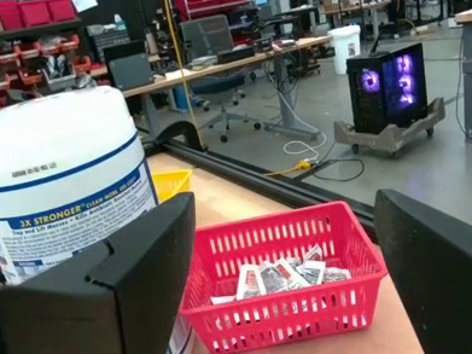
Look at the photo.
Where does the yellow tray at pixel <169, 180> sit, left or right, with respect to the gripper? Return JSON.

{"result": "left"}

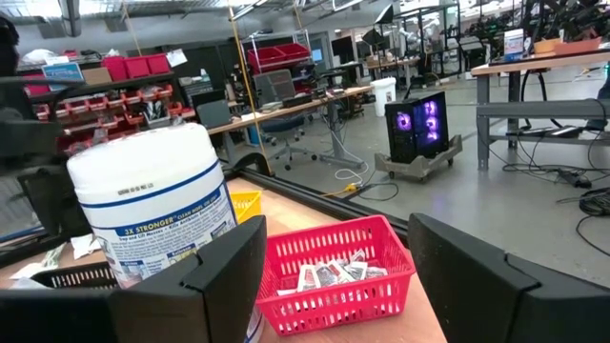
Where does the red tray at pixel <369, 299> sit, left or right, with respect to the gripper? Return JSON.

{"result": "right"}

